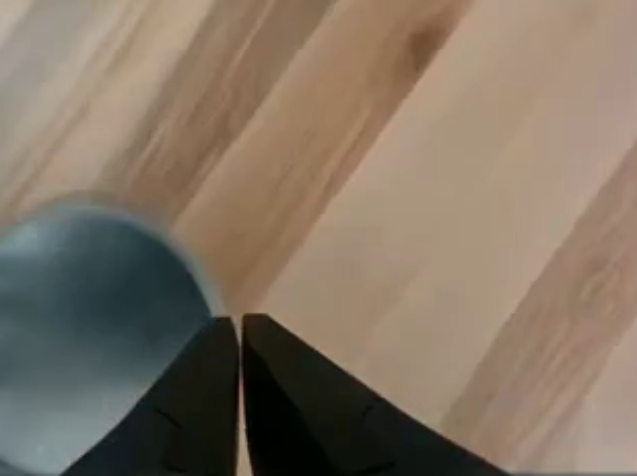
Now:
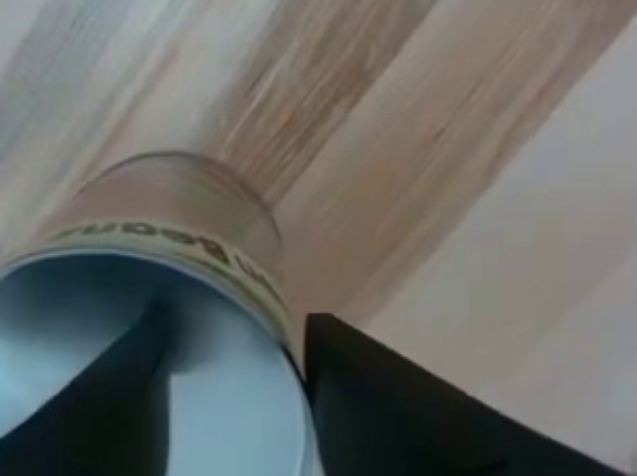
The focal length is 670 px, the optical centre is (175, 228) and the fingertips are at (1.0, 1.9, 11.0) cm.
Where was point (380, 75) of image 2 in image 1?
[240, 132]
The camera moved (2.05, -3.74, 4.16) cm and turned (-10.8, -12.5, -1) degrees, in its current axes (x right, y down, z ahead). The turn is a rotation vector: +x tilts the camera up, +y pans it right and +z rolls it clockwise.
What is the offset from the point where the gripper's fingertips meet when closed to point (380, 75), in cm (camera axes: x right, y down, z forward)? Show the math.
Match in image 1: (240, 132)
Lens distortion: small
Corrected for the turn = (240, 132) rotated by (10.8, 12.5, 1) degrees = (404, -8)
Parallax in y = -8 - 75 = -83 px
Pixels from centre = -8 - 228 = -236 px
Depth = (focal length × move down - pixels from centre × move ahead) / parallax = (670 × (-3.74) - (-236) × 4.16) / (-83) = (-2505.8 - (-981.76)) / (-83) = -1524.04 / (-83) = 18.4 cm
Right of the camera = (x - centre x) × depth / focal length = (380 - 175) × 18.4 / 670 = 5.6 cm
Down from the camera = (y - centre y) × depth / focal length = (75 - 228) × 18.4 / 670 = -4.2 cm
From the fingertips = (right, down, depth) - fingertips = (5.6, -4.2, 18.4) - (1.0, 1.9, 11.0) = (4.6, -6.1, 7.4) cm
Would the fingertips close on that exact spot? no
